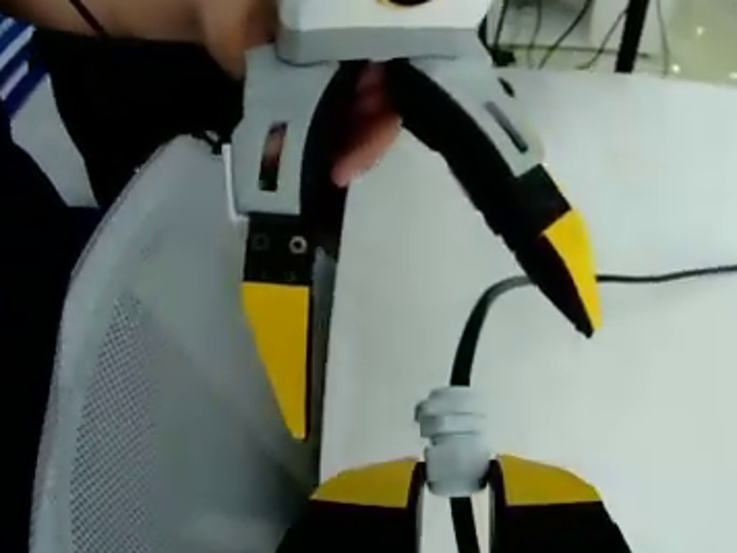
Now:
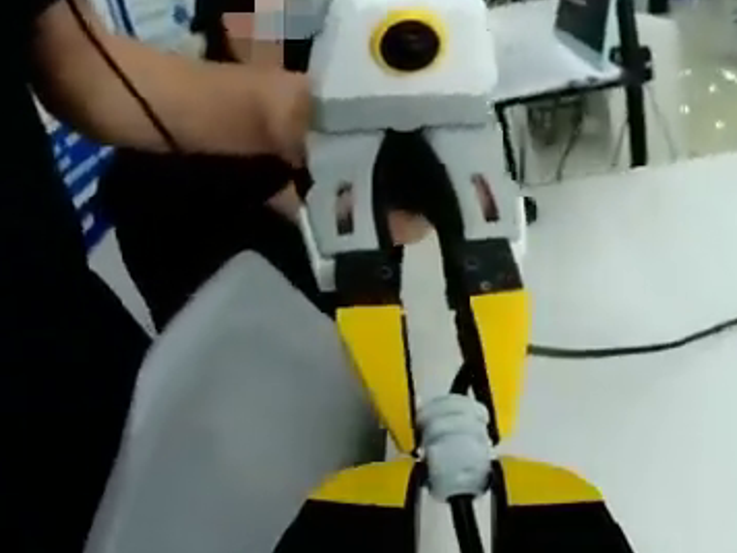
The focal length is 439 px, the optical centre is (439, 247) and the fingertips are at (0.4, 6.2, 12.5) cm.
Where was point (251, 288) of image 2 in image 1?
[191, 182]
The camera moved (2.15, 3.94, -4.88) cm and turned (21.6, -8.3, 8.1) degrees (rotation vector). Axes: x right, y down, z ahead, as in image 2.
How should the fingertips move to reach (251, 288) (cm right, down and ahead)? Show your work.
Match in image 1: (191, 182)
Lens distortion: too large to triangulate
Depth by eye ≈ 32.7 cm
Right of the camera ≈ -15.0 cm
Down from the camera ≈ 3.3 cm
Offset = (right, down, depth) - fingertips = (-15.0, 3.3, 32.7) - (0.4, 6.2, 12.5) = (-15.4, -2.9, 20.2) cm
Is that point where the fingertips would close? no
